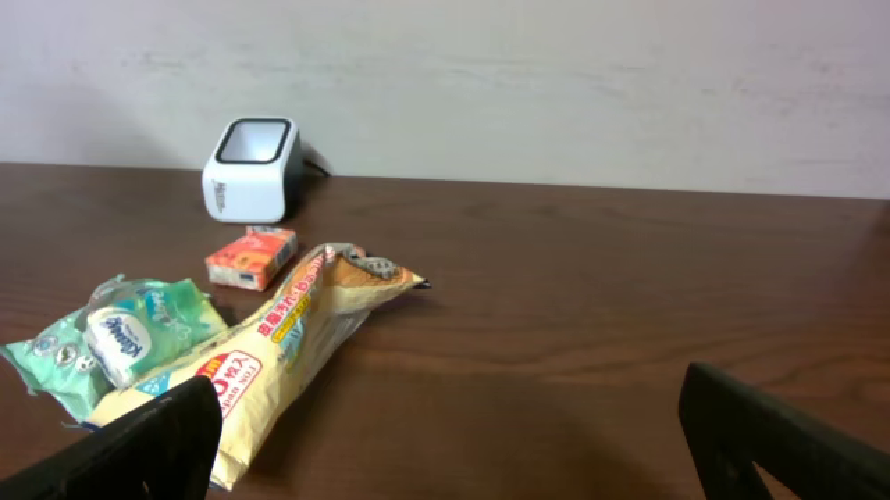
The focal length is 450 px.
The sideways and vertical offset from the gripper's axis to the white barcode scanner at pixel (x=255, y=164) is 0.200 m to the left and 0.046 m down.
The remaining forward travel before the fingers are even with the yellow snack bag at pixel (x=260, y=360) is 0.116 m.
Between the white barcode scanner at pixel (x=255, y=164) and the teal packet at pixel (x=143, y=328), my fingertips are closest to the teal packet.
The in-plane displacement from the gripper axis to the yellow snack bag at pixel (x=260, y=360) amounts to 0.094 m to the left and 0.079 m down.
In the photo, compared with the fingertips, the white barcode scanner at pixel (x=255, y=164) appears higher.
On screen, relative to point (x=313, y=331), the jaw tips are lower.
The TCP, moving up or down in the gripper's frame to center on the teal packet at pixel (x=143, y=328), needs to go 0.093 m down.
